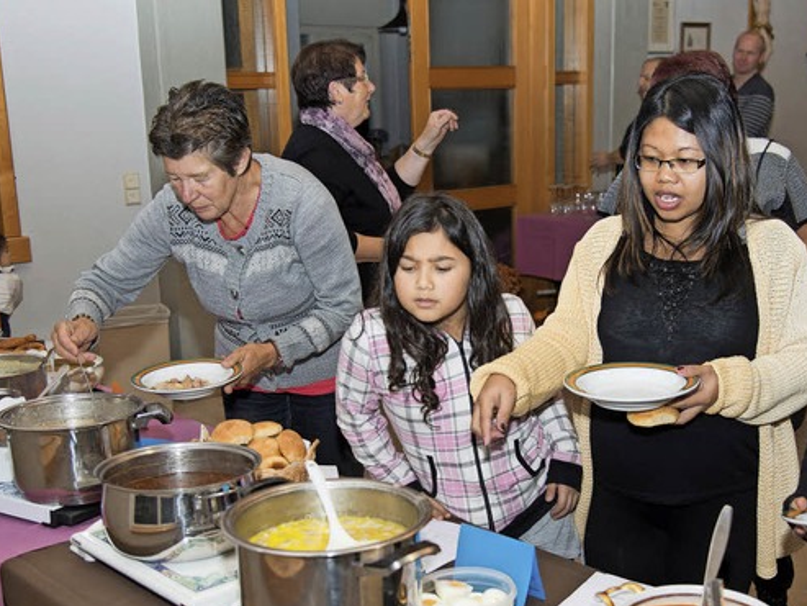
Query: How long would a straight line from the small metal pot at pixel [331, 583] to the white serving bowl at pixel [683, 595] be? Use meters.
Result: approx. 0.49 metres
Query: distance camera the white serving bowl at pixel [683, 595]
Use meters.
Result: approx. 2.15 metres
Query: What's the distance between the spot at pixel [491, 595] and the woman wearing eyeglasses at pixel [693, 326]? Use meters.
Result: approx. 0.75 metres
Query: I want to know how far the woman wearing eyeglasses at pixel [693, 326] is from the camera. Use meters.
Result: approx. 2.73 metres
